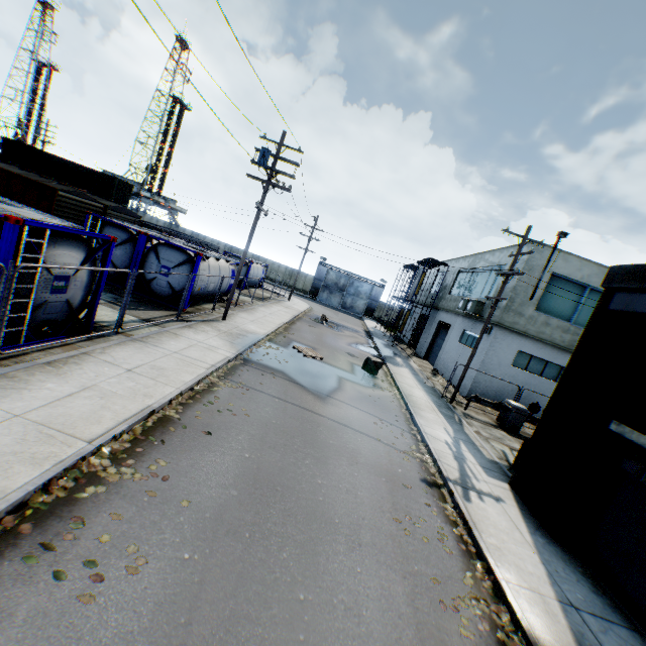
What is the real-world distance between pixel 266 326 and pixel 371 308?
3628 centimetres

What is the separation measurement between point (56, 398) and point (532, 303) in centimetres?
2140

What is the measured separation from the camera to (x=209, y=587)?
13.8 feet

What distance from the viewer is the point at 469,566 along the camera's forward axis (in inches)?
247

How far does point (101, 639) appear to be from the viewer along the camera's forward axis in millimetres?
3334

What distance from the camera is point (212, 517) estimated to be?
17.3 ft

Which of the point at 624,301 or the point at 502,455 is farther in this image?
the point at 502,455

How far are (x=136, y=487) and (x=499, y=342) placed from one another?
19425 millimetres

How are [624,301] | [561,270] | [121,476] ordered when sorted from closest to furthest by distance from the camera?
1. [121,476]
2. [624,301]
3. [561,270]

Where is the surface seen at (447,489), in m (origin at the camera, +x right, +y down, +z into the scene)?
(3.38, 4.50, 8.75)

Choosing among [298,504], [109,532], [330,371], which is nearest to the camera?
[109,532]

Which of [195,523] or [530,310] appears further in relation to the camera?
[530,310]

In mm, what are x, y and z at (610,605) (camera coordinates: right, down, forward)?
(5654, 5555, 6359)

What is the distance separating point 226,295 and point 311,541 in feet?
61.7

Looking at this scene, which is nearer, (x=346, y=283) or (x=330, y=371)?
(x=330, y=371)

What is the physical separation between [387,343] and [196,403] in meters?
25.2

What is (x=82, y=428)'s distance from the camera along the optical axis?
5844mm

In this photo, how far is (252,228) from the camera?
1645cm

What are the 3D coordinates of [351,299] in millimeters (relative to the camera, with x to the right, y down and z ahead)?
(4815, -3970, 54062)

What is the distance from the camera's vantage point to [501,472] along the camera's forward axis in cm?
1080

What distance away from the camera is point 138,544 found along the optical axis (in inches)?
173

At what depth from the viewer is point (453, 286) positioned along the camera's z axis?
2930 cm

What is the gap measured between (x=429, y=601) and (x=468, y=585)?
1119 mm
